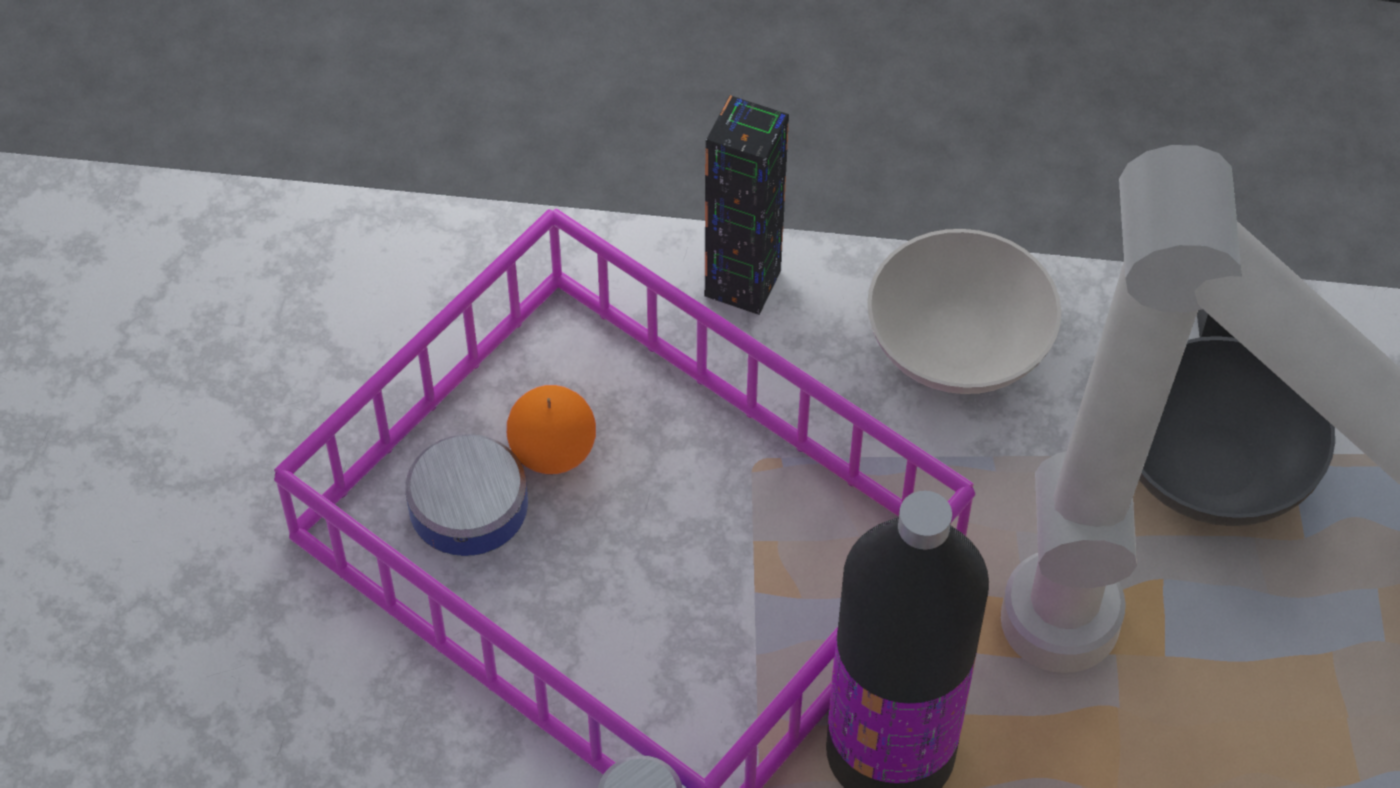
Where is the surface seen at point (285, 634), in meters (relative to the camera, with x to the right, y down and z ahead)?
(-0.287, 0.167, 1.808)

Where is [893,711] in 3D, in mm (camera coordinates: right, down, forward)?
(120, 197, 1618)

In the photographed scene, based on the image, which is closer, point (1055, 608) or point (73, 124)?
point (1055, 608)

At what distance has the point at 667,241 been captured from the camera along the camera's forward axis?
6.544 ft

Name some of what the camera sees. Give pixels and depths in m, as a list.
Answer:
- bottle [905, 649]: 1.549 m
- bowl [1234, 439]: 1.893 m

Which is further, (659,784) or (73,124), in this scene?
(73,124)

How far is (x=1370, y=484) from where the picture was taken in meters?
1.88

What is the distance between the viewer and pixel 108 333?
6.384 ft

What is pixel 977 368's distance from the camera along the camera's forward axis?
1926 mm

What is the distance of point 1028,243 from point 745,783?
143.9cm

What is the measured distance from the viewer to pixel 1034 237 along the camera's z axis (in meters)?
3.06

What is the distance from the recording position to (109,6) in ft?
10.65

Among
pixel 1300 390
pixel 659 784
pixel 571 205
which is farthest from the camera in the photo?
pixel 571 205

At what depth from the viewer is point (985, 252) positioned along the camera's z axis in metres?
1.95

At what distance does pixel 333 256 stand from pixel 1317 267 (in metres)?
1.45

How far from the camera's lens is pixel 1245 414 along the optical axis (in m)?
1.90

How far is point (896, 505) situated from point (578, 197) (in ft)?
4.28

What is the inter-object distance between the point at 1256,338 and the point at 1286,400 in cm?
48.2
